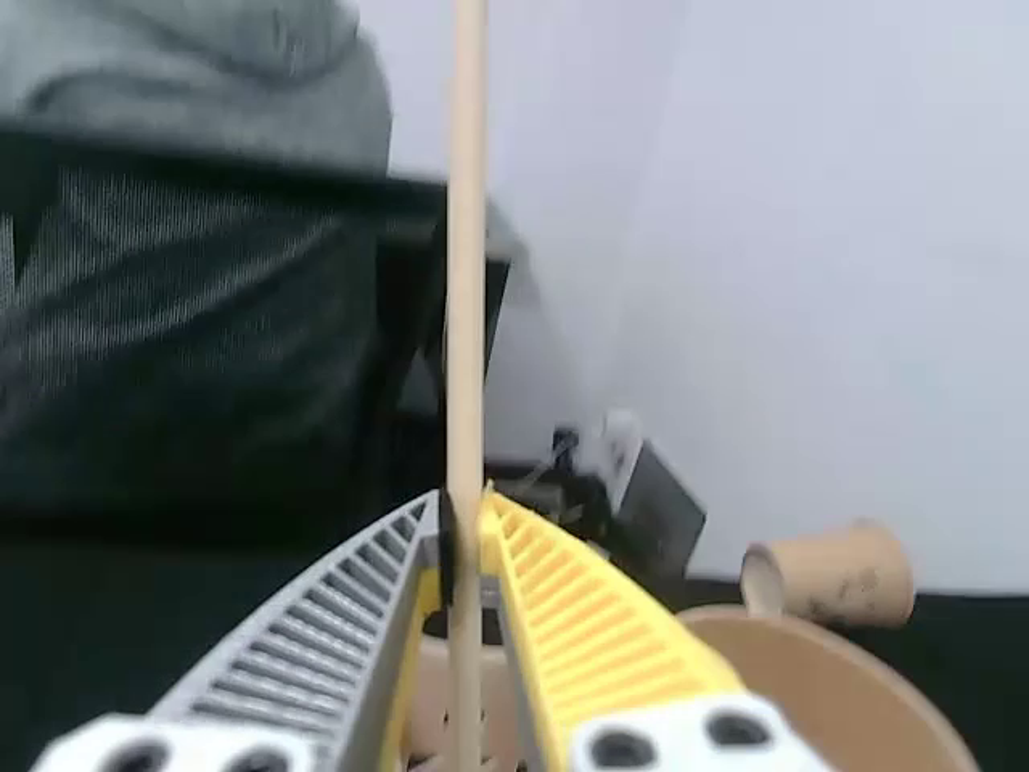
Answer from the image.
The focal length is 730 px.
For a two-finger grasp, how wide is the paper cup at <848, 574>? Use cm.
My estimate is 5.7 centimetres.
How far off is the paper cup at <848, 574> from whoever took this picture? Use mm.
I'd estimate 480 millimetres.
